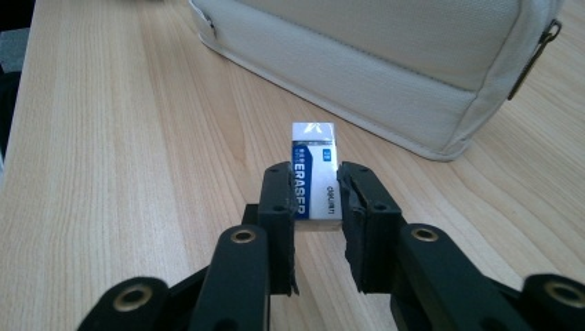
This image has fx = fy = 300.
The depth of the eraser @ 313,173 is 0.107m.
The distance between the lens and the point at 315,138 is 0.121m.
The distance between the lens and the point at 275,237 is 0.074m.
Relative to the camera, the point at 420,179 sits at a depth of 0.163m.
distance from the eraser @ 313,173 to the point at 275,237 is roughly 0.038m
